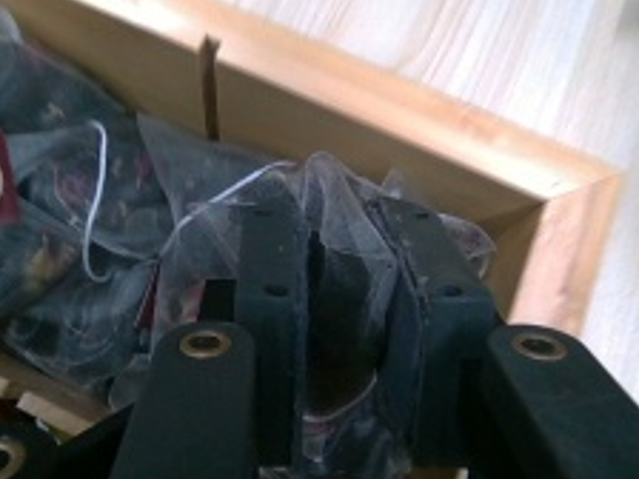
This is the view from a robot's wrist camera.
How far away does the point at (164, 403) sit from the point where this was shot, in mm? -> 62 millimetres
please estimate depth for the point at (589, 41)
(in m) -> 0.219 metres
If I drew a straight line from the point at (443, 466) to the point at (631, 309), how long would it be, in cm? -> 13.3 centimetres
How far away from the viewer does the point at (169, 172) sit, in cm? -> 13.8 centimetres
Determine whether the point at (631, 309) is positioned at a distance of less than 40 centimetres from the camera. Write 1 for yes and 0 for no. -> 1
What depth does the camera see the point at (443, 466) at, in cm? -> 8.5 centimetres
